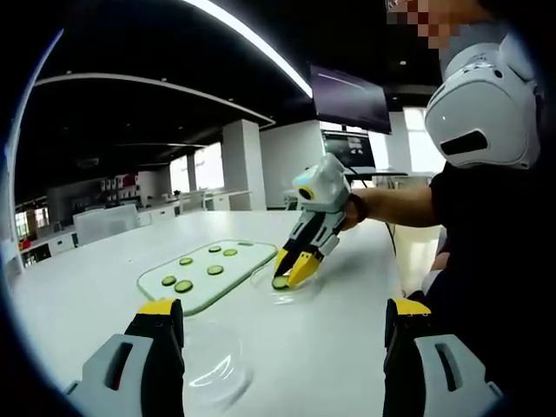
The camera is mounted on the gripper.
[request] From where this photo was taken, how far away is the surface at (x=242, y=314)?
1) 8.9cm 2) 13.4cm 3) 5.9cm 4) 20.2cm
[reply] 4
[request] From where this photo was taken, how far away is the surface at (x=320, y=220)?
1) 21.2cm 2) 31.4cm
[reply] 2
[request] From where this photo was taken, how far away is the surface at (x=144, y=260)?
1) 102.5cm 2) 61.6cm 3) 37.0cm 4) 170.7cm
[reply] 3
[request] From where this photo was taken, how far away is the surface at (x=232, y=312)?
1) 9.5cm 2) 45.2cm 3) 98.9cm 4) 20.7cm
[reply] 4
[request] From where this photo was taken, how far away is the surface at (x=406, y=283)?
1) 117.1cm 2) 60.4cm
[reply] 1
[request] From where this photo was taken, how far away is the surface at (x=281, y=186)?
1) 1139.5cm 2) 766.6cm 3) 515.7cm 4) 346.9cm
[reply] 3
